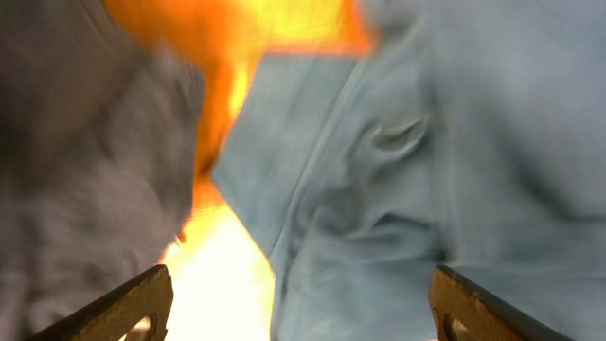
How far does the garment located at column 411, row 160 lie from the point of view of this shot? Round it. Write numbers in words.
Twenty-three centimetres
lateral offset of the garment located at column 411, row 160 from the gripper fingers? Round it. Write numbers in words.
Eight centimetres to the right
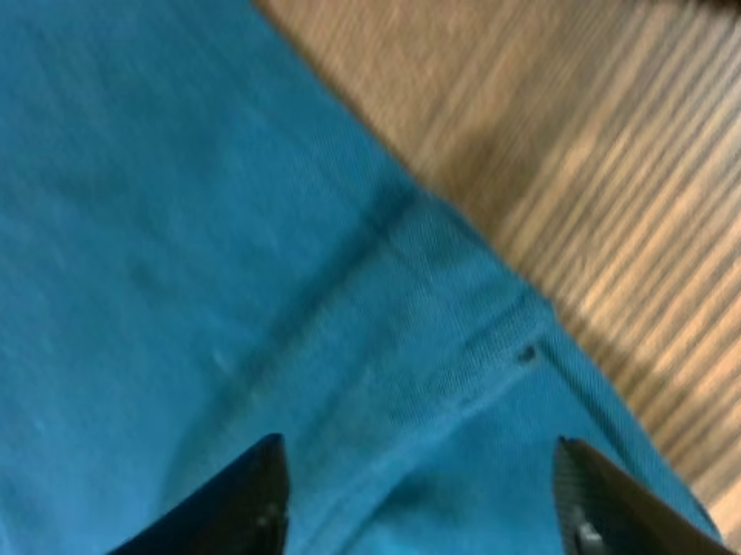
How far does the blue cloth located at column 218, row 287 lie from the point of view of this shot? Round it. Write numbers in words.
Seventeen centimetres
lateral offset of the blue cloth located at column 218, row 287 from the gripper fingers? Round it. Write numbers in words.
Seven centimetres to the left
